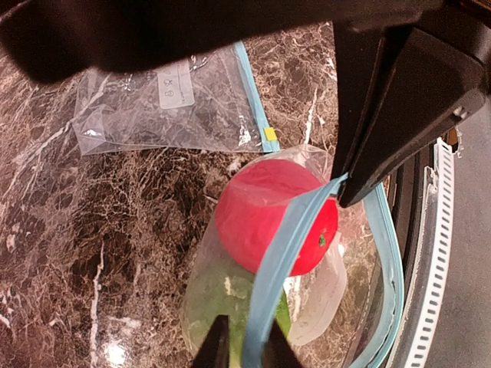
[request] The round red toy fruit: lateral and vertical shift needed to align the TCP? Reply in plain English.
[reply] Translate 0.7 centimetres right and 2.5 centimetres up.
[request] Depth reading at the round red toy fruit? Reply in plain English.
[reply] Approximately 13.9 centimetres.
